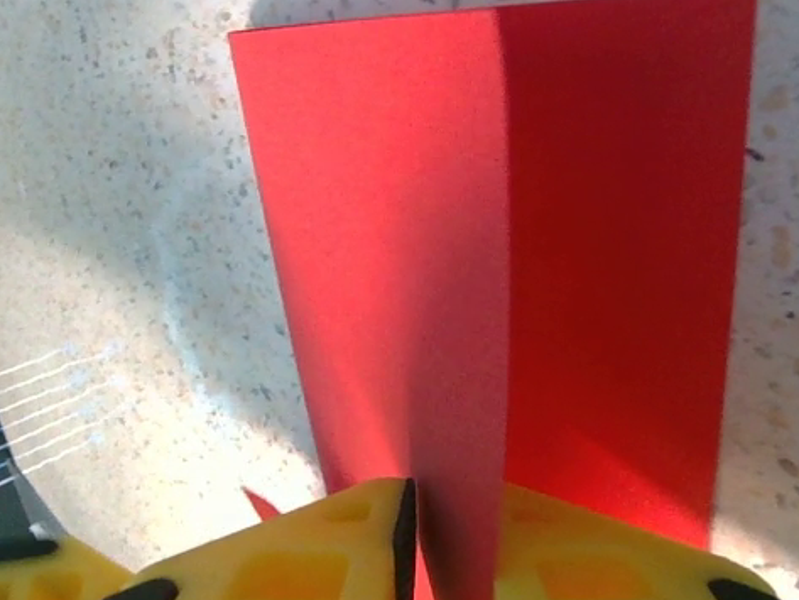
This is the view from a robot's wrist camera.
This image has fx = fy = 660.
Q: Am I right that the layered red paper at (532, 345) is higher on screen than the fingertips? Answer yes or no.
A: yes
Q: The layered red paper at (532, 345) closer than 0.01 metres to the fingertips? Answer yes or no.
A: no
